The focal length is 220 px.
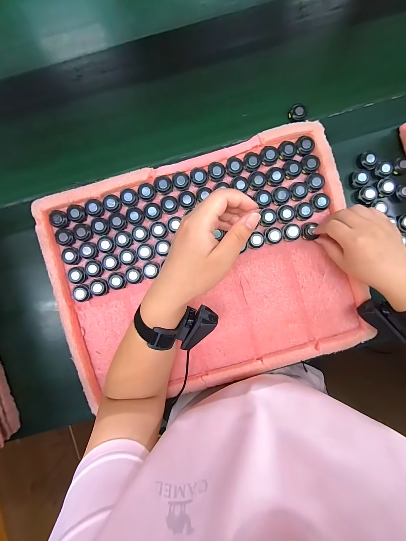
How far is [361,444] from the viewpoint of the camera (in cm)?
21.0

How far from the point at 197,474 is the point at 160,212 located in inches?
13.47

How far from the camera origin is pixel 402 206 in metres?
0.390

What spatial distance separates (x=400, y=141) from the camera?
375mm

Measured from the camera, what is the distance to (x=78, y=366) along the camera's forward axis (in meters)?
0.358

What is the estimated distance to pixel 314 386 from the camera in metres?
0.432

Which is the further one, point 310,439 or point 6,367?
point 6,367

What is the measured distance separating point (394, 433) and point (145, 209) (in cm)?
41.6

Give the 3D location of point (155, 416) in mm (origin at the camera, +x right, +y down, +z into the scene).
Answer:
(-65, 199, 292)

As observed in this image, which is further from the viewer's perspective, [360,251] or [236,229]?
[360,251]

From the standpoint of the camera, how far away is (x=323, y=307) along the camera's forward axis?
371 millimetres

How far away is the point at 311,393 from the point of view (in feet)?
0.893

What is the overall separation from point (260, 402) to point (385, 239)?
0.266 m

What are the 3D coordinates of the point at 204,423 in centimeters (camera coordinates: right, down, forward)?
(0.2, 19.4, 27.2)

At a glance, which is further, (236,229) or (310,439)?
(310,439)

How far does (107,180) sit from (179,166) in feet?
0.393

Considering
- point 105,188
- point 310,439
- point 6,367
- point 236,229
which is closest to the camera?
point 236,229

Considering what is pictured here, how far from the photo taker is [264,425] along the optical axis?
252 millimetres

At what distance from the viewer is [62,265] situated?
1.205ft

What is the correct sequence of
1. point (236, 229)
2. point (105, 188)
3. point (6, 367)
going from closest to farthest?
point (236, 229) → point (105, 188) → point (6, 367)

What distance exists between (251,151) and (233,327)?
0.300 metres

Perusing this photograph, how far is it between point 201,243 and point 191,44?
53.8cm

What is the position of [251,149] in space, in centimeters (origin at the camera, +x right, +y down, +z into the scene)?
(8.1, -20.2, 35.9)
